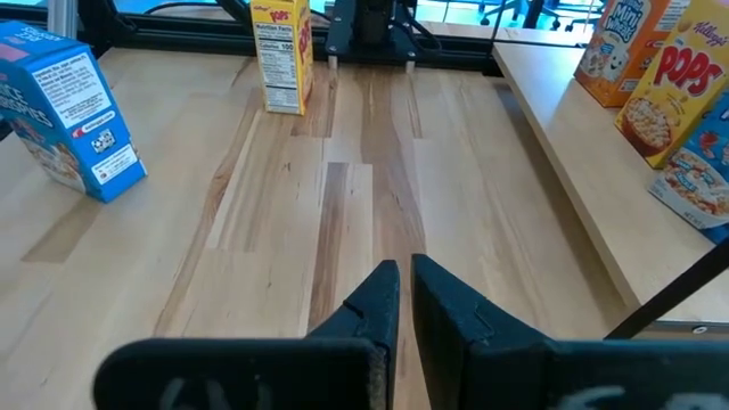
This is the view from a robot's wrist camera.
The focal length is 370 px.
Q: What's the camera's distance to the spot at pixel (293, 179)?
A: 35.0 cm.
Q: Can you estimate how far the spot at pixel (532, 331) is from the spot at pixel (165, 37)?
A: 59.5 cm.
Q: What is the Euclidean distance between the spot at pixel (219, 71) and the spot at pixel (480, 103)?
A: 34.3 cm.
Q: So how far away from us is the spot at pixel (165, 37) in this picture?
A: 50.3 cm.
Q: Guess how far the spot at pixel (532, 331) is from the lens.
A: 6.3 cm.
Q: closer to camera: the spot at pixel (239, 195) or the spot at pixel (526, 163)?
A: The spot at pixel (239, 195).
Q: Under 80 cm from the camera, the spot at pixel (219, 71)? (yes/no)
A: Yes.
